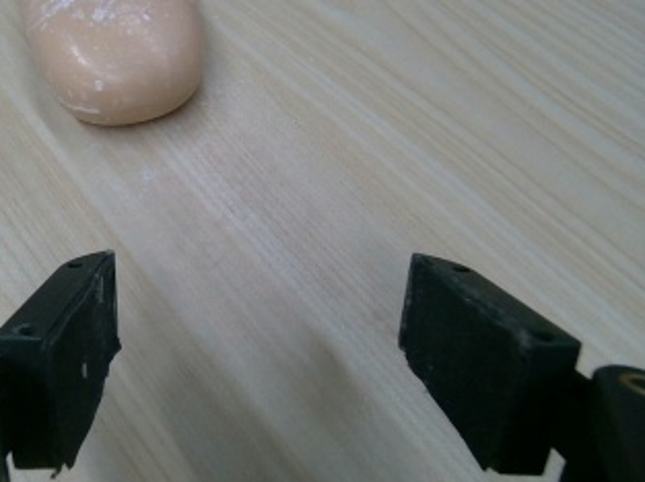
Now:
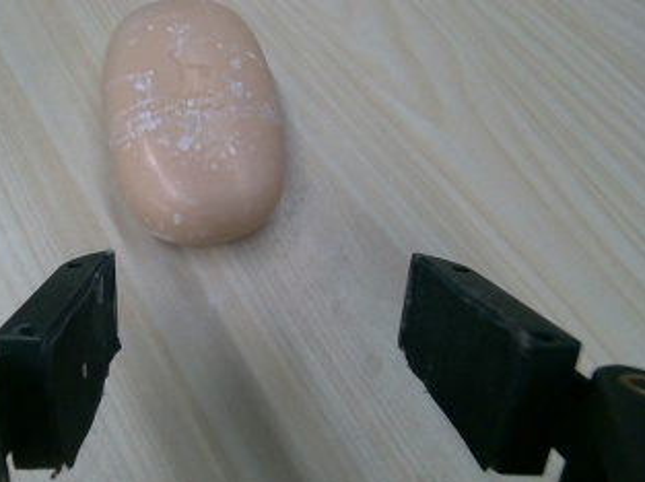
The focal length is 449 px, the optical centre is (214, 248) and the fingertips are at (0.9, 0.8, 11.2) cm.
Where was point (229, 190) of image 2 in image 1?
[147, 52]
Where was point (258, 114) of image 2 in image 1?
out of view
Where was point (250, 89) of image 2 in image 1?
out of view
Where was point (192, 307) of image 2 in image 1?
[128, 184]
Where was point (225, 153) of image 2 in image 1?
[140, 20]
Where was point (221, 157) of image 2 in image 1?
[136, 23]
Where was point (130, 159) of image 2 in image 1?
[48, 37]
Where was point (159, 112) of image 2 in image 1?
out of view
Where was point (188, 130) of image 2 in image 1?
[101, 3]
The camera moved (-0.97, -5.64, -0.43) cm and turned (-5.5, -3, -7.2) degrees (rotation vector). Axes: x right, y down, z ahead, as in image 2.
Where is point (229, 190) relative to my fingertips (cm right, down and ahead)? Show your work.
Match in image 1: (147, 52)
Lens distortion: small
Corrected for the turn = (147, 52) rotated by (5.5, 3, 7.2) degrees = (197, -6)
Parallax in y = -6 - 190 = -196 px
Pixels from centre = -6 - 248 = -254 px
Depth = (focal length × move down - pixels from centre × move ahead) / parallax = (449 × (-5.64) - (-254) × (-0.43)) / (-196) = (-2532.36 - 109.22) / (-196) = -2641.58 / (-196) = 13.5 cm
Right of the camera = (x - centre x) × depth / focal length = (229 - 214) × 13.5 / 449 = 0.5 cm
Down from the camera = (y - centre y) × depth / focal length = (190 - 248) × 13.5 / 449 = -1.7 cm
Offset = (right, down, depth) - fingertips = (0.5, -1.7, 13.5) - (0.9, 0.8, 11.2) = (-0.4, -2.5, 2.3) cm
Between the fingers? no
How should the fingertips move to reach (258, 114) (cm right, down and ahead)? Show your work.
Match in image 1: out of view, so can't triangulate
Depth by eye ≈ 14.1 cm
Right of the camera = (x - centre x) × depth / focal length = (258 - 214) × 14.1 / 449 = 1.4 cm
Down from the camera = (y - centre y) × depth / focal length = (114 - 248) × 14.1 / 449 = -4.2 cm
Offset = (right, down, depth) - fingertips = (1.4, -4.2, 14.1) - (0.9, 0.8, 11.2) = (0.5, -5.0, 2.9) cm
Between the fingers? no
